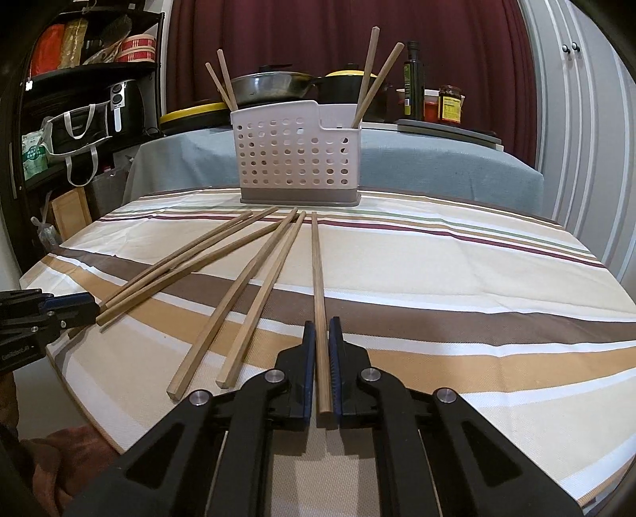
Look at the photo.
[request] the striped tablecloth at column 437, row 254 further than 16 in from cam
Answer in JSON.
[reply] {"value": false}
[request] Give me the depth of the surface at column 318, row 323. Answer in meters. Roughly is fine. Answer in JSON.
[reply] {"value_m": 0.13}
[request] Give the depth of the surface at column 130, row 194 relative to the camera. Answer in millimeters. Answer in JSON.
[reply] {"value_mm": 673}
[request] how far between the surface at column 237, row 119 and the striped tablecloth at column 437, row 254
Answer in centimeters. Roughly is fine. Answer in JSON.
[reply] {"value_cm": 32}
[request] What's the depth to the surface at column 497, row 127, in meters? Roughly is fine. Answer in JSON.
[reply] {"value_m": 0.65}
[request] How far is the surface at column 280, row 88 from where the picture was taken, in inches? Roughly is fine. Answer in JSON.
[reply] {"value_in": 23}
